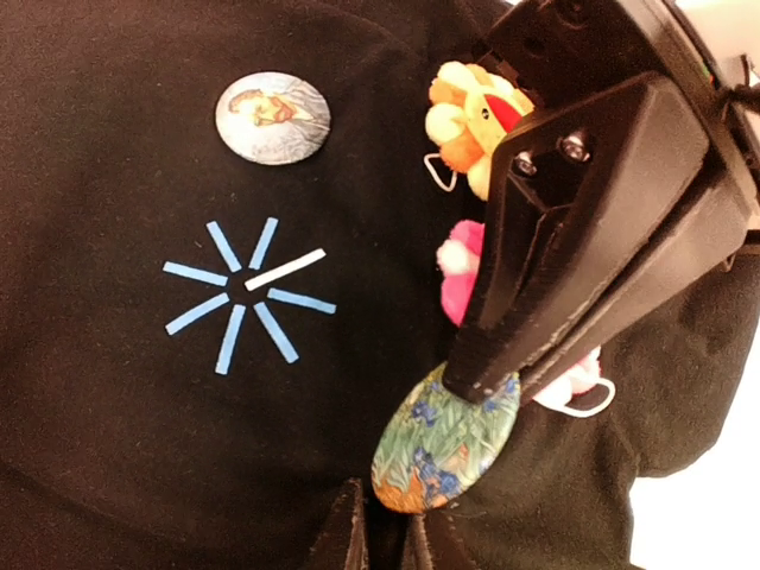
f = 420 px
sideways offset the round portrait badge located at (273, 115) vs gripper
41 mm left

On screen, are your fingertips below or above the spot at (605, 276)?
Below

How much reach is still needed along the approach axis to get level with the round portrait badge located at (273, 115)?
About 97 mm

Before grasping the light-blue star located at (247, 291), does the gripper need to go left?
Yes

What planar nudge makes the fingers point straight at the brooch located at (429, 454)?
10 mm right; 14 mm up

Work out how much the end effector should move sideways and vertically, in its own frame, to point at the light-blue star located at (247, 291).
42 mm left; 30 mm up

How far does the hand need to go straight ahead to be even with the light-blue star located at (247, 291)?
About 50 mm

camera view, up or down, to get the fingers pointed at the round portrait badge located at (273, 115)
Up

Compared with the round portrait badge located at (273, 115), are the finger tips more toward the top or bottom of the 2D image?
Bottom

